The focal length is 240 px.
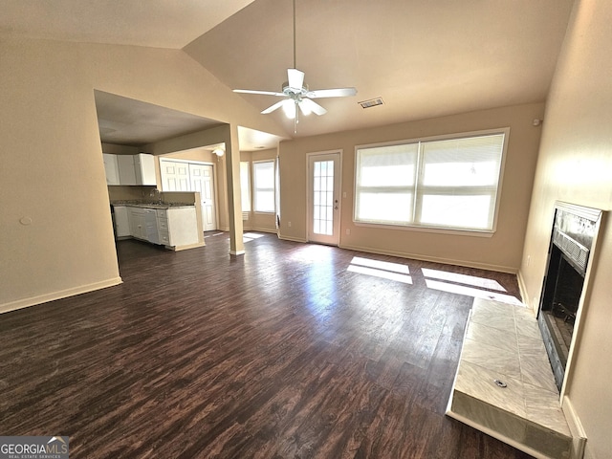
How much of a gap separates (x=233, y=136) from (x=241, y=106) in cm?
59

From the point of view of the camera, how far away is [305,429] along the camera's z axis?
130cm

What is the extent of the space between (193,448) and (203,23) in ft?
12.6

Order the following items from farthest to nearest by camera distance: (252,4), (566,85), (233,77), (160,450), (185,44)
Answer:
1. (233,77)
2. (185,44)
3. (252,4)
4. (566,85)
5. (160,450)

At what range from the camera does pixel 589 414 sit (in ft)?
3.50

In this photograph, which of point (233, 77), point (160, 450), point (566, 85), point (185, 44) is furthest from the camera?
point (233, 77)

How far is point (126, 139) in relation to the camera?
573 centimetres

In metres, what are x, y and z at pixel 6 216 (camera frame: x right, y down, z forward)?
(-3.10, -0.13, 2.50)

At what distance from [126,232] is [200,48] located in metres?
5.11

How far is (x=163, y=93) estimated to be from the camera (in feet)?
11.3

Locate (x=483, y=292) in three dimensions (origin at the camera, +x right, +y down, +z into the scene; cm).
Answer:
(224, 79, 305)

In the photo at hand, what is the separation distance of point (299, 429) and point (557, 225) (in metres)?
2.40

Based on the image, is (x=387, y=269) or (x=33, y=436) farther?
(x=387, y=269)

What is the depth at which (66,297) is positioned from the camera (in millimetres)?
2896

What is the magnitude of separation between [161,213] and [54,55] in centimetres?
300

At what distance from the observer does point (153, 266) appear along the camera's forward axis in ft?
13.6

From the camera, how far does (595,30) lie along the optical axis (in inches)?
62.3

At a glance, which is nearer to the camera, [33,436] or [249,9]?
[33,436]

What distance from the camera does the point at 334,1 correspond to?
99.7 inches

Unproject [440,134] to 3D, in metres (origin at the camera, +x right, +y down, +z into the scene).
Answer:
(2.27, -1.61, 4.08)

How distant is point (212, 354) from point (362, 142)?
4462 mm

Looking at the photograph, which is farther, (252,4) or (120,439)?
(252,4)

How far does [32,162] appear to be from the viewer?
102 inches
